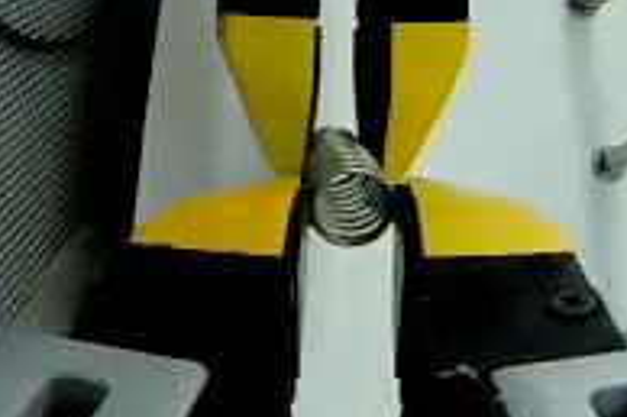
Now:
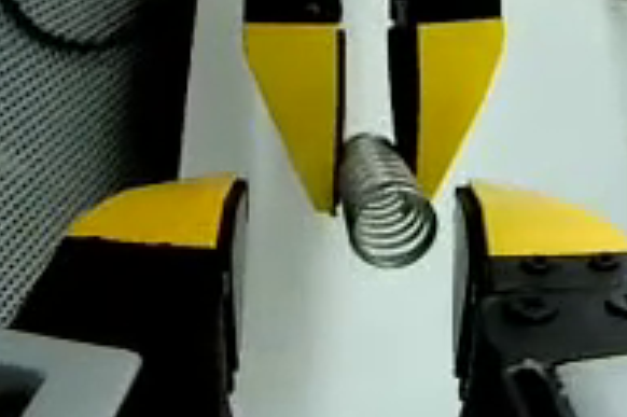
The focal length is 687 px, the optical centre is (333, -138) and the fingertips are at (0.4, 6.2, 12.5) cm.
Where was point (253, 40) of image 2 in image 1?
[233, 31]
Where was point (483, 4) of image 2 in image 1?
[451, 9]
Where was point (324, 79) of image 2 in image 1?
[301, 71]
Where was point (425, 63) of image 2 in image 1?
[397, 60]
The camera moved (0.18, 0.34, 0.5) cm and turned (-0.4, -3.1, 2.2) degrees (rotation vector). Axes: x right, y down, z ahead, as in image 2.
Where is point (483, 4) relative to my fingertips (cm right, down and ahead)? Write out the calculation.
In image 1: (451, 9)
Lens distortion: too large to triangulate
Depth by eye: about 14.8 cm
Right of the camera: about 3.3 cm
Down from the camera: about 3.2 cm
From the fingertips = (right, down, depth) - fingertips = (3.3, 3.2, 14.8) - (0.4, 6.2, 12.5) = (2.9, -3.0, 2.3) cm
Between the fingers? no
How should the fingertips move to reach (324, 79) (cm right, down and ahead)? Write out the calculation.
In image 1: (301, 71)
Lens distortion: too large to triangulate
Depth by eye: about 14.2 cm
Right of the camera = (x - centre x) * depth / focal length = (324 - 333) * 14.2 / 687 = -0.2 cm
Down from the camera = (y - centre y) * depth / focal length = (79 - (-138)) * 14.2 / 687 = 4.5 cm
From the fingertips = (right, down, depth) - fingertips = (-0.2, 4.5, 14.2) - (0.4, 6.2, 12.5) = (-0.6, -1.7, 1.7) cm
Between the fingers? no
